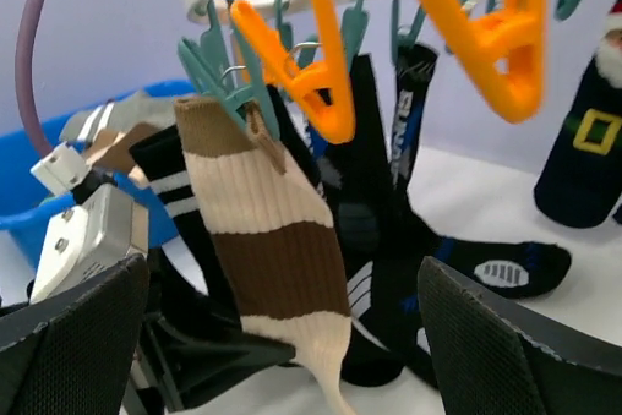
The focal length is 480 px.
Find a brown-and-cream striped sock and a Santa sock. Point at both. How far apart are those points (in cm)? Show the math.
Brown-and-cream striped sock: at (276, 247), depth ≈ 26.4 cm
Santa sock: at (615, 112), depth ≈ 42.4 cm
Gap across the image ≈ 31.7 cm
Depth gap = 42.4 - 26.4 = 16.0 cm
Straight-line distance = √(gap across the image² + depth gap²) = √(31.7² + 16.0²) = 35.5 cm
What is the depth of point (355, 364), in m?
0.40
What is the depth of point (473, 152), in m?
0.74
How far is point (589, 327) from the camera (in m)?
0.41
